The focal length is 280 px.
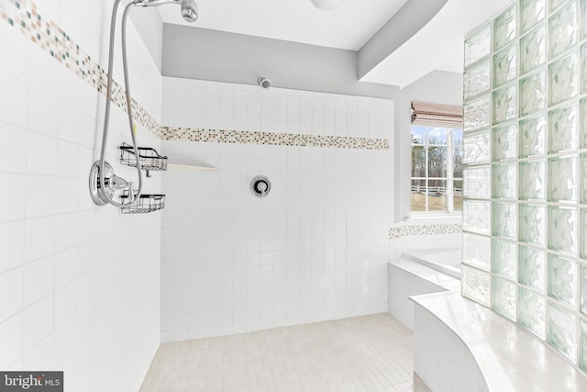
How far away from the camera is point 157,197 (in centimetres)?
167

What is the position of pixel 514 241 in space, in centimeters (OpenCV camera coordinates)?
(123, 25, 153)

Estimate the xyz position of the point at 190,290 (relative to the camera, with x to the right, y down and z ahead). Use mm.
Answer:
(-880, 805, 2350)

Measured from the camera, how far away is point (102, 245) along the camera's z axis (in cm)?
126

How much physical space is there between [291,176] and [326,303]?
1280 mm

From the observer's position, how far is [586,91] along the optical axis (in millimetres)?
1169

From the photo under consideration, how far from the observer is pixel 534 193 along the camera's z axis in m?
1.41

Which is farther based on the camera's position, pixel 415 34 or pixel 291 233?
pixel 291 233

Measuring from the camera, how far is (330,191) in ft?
8.79

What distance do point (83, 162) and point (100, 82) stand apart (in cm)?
39

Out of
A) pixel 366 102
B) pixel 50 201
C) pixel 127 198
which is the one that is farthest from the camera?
pixel 366 102

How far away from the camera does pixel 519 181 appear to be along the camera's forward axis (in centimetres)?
150

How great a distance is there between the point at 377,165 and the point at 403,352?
1678 mm

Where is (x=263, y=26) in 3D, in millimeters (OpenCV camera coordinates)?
(-255, -1454, 2361)

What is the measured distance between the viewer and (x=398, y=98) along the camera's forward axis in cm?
296

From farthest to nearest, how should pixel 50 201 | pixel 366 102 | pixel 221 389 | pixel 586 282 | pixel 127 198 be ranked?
pixel 366 102
pixel 221 389
pixel 127 198
pixel 586 282
pixel 50 201

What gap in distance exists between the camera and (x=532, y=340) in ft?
4.56

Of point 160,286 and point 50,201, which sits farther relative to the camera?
point 160,286

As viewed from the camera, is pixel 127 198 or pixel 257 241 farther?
pixel 257 241

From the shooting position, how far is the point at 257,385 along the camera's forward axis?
1.82m

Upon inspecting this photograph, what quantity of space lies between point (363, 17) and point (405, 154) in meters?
1.41

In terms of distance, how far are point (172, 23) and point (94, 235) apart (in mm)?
1990

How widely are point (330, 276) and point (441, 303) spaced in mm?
1074
